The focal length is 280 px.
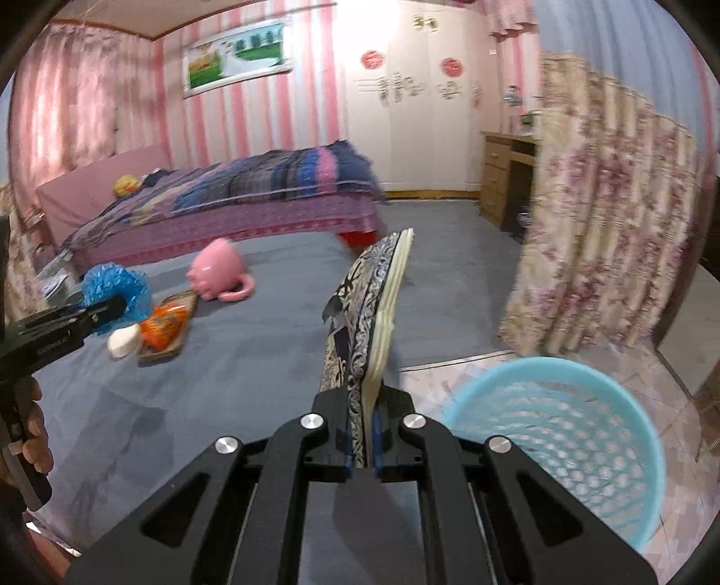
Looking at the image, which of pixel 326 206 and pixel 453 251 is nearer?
pixel 326 206

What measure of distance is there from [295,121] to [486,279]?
2563mm

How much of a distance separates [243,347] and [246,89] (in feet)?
10.55

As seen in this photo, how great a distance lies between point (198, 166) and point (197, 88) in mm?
984

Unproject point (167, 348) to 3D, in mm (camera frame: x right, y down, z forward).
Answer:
(-241, 66, 279)

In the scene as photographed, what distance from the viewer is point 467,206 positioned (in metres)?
2.33

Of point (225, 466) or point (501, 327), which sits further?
point (501, 327)

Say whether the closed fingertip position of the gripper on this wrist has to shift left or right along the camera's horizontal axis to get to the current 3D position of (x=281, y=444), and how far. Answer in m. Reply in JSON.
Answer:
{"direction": "left", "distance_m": 0.022}

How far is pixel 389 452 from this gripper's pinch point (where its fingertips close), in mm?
61

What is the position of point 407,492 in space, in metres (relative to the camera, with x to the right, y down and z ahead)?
(0.033, 0.139, 0.157)

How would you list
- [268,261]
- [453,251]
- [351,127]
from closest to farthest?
[268,261] < [453,251] < [351,127]

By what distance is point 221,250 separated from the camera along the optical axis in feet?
1.16

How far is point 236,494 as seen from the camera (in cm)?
5.1

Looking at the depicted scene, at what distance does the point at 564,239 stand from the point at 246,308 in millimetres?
717

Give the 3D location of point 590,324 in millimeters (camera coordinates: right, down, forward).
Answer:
(795, 101, 714)

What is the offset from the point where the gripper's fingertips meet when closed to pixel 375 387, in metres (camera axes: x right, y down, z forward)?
(0.004, -0.004, -0.036)

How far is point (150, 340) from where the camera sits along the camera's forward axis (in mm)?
278

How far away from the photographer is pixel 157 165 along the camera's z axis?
7.385 feet

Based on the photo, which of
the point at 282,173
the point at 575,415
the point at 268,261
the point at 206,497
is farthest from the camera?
the point at 282,173

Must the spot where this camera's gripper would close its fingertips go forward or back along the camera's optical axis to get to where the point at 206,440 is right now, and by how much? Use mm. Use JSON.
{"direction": "forward", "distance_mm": 59}

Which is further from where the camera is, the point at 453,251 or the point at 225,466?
the point at 453,251

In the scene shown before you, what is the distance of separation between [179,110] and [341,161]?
2693 millimetres

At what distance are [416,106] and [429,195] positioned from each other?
89.2 cm

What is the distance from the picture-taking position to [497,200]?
1.82m

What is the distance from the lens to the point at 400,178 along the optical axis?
243.8cm

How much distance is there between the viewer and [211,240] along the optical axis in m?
1.19

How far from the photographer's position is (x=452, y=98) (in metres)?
2.01
